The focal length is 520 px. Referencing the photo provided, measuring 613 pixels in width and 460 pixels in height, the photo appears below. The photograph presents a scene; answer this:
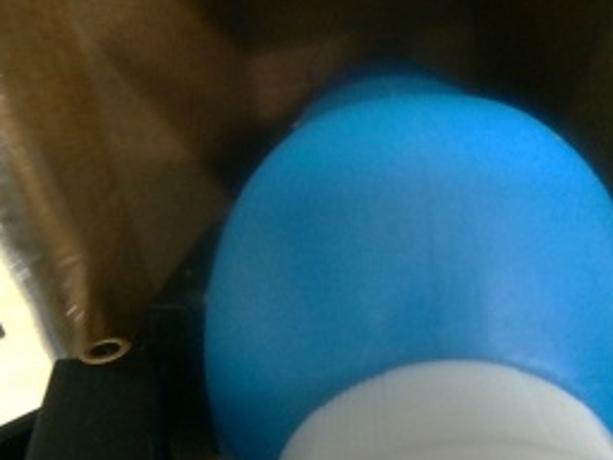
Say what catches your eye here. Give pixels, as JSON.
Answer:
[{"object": "blue ball", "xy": [422, 271]}]

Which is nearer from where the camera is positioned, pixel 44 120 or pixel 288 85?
pixel 44 120

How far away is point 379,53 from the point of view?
0.678 feet

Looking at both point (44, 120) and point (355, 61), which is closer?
point (44, 120)

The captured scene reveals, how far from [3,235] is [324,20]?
0.167 meters

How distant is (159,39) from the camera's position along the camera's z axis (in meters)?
0.100

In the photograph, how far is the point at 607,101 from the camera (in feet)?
0.335

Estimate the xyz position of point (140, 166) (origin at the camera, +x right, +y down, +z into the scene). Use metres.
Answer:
(-0.026, -0.010, 0.084)

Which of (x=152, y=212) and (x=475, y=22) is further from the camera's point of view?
(x=475, y=22)

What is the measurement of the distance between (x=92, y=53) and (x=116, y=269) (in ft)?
0.098

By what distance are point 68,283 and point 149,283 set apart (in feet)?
0.065

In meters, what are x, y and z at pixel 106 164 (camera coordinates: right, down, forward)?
(-0.027, -0.009, 0.074)

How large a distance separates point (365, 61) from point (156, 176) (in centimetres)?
14.1

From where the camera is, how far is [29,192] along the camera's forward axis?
6.8 cm

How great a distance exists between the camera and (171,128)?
10.0 cm

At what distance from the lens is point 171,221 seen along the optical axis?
0.306ft

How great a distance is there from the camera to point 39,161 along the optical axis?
0.067 m

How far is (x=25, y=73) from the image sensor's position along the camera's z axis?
0.228ft
